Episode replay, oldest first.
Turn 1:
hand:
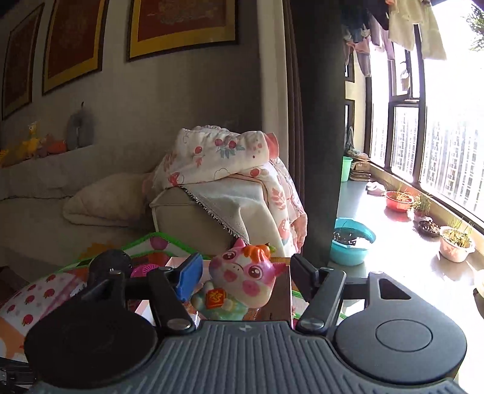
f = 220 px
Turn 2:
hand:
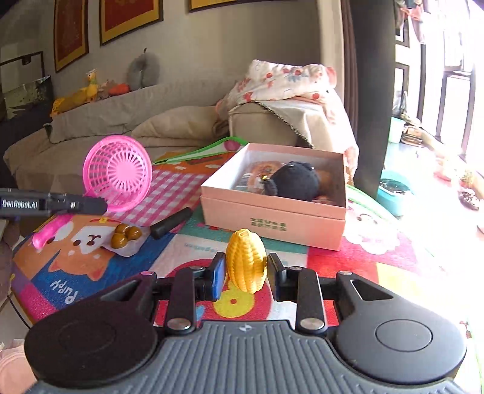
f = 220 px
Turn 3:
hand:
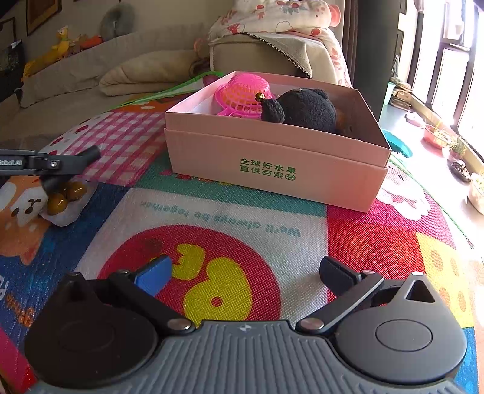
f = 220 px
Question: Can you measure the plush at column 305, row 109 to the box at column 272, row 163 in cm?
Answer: The plush at column 305, row 109 and the box at column 272, row 163 sit about 6.8 cm from each other.

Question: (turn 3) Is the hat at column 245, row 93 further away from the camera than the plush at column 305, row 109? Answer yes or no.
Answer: Yes

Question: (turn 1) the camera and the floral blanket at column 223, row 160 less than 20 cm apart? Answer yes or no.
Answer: No

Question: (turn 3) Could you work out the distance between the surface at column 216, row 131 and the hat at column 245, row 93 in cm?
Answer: The hat at column 245, row 93 lies at a distance from the surface at column 216, row 131 of about 10.2 cm.

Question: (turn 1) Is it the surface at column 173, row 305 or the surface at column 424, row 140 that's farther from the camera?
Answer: Between the surface at column 173, row 305 and the surface at column 424, row 140, the greater distance from the camera belongs to the surface at column 424, row 140.

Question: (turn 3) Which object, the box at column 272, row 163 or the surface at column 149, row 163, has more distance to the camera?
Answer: Of the box at column 272, row 163 and the surface at column 149, row 163, the one farther from the camera is the surface at column 149, row 163.

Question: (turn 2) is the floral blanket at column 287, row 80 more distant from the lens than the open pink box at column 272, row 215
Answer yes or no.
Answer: Yes

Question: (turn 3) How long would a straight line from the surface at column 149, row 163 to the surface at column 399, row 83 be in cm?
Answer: Taking depth into account, the surface at column 149, row 163 and the surface at column 399, row 83 are 341.3 cm apart.

